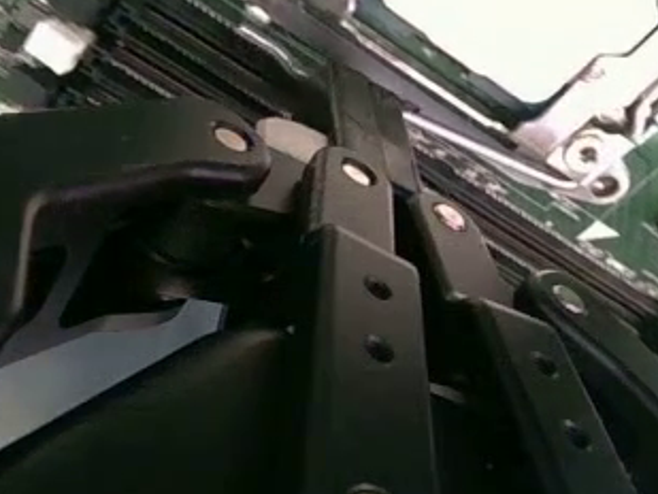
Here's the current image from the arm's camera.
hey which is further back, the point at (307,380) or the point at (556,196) The point at (556,196)
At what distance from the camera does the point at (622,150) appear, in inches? 7 inches
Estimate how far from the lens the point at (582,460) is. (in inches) 3 inches
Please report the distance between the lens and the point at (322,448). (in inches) 3 inches
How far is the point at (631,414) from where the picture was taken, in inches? 4 inches
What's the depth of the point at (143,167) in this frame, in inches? 4 inches
